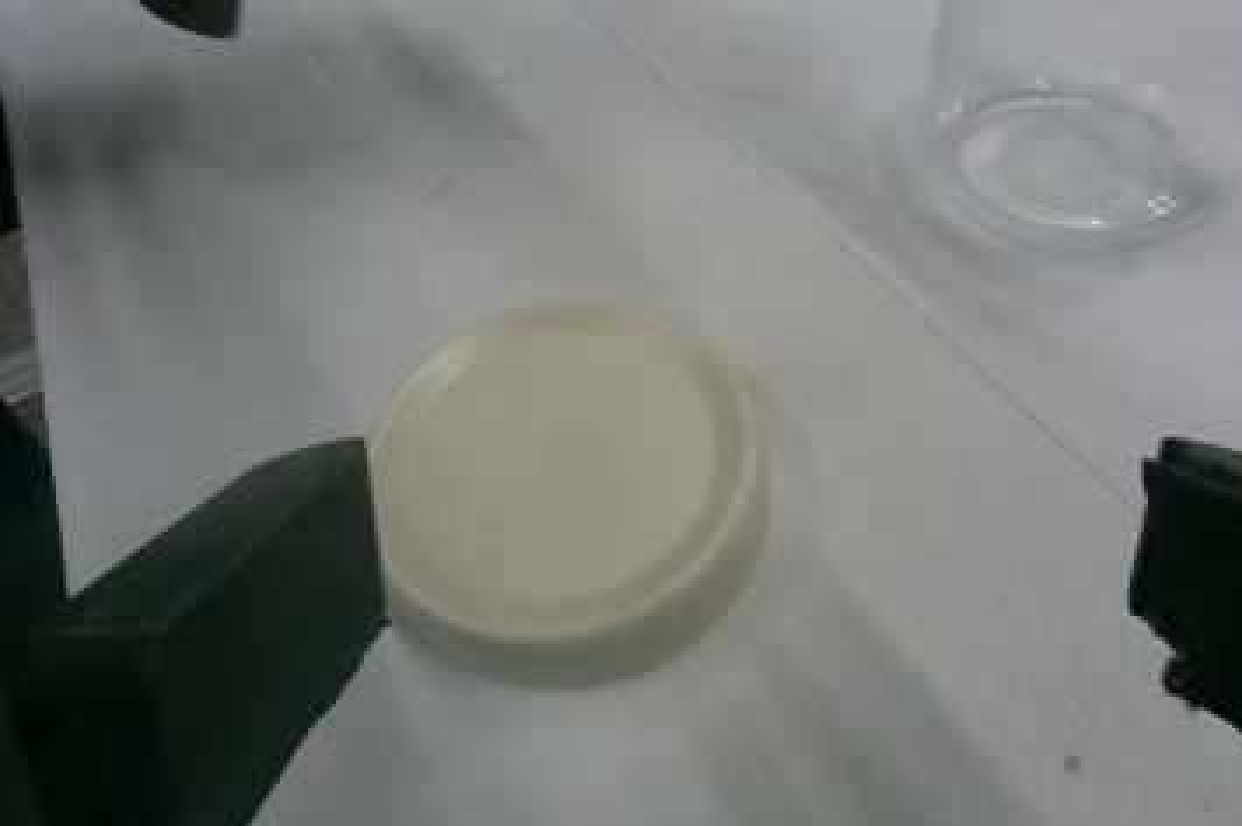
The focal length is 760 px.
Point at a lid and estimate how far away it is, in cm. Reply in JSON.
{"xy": [568, 481], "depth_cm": 15.0}
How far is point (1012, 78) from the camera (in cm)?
24.3
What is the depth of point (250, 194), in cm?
23.6
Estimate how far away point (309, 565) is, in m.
0.070
